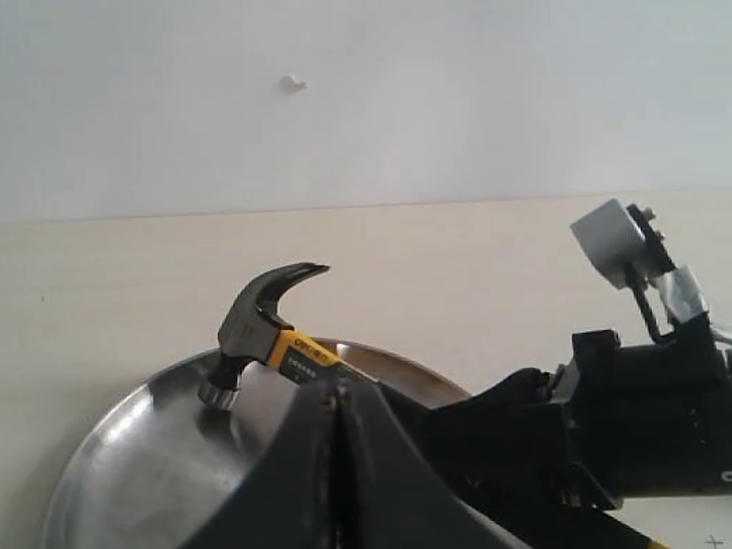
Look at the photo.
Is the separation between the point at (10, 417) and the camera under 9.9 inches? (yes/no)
No.
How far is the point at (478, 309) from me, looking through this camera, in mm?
558
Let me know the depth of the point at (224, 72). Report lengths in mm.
556
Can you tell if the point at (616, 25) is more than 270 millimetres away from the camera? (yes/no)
Yes.
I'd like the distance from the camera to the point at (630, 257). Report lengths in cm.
28.2
